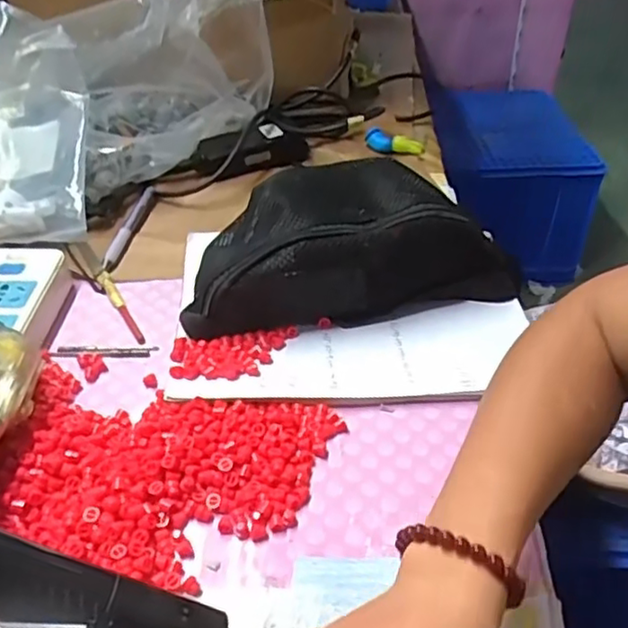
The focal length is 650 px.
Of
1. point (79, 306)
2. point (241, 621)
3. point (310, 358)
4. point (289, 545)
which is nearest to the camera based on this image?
point (241, 621)

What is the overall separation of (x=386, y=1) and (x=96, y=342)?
1359 millimetres

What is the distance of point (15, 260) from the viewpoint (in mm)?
602

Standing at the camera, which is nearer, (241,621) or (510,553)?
(510,553)

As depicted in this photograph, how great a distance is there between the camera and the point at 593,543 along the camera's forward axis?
820mm

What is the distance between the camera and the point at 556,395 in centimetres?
33.3

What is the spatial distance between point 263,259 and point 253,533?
209 mm

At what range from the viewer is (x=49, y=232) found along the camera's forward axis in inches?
25.13

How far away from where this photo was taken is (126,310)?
0.59 m

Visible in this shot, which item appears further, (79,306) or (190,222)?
(190,222)

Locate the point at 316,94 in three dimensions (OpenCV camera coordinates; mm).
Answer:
(4, -278, 839)

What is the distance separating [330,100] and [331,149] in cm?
6.7

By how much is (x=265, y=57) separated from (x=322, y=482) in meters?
0.57

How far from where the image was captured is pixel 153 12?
2.499 ft

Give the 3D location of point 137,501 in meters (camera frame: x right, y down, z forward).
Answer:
(-0.110, 0.118, 0.410)

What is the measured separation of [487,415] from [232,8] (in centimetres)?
62.3

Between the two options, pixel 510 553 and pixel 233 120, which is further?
pixel 233 120

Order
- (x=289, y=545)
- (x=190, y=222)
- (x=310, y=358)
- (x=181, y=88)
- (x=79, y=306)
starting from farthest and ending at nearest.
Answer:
(x=181, y=88), (x=190, y=222), (x=79, y=306), (x=310, y=358), (x=289, y=545)

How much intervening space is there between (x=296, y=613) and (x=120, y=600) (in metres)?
0.10

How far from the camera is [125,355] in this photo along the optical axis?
1.787ft

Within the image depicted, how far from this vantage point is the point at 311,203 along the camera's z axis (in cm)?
56.9

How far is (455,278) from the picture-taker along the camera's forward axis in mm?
560

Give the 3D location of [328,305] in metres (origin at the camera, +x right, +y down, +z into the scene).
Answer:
(0.012, -0.007, 0.544)
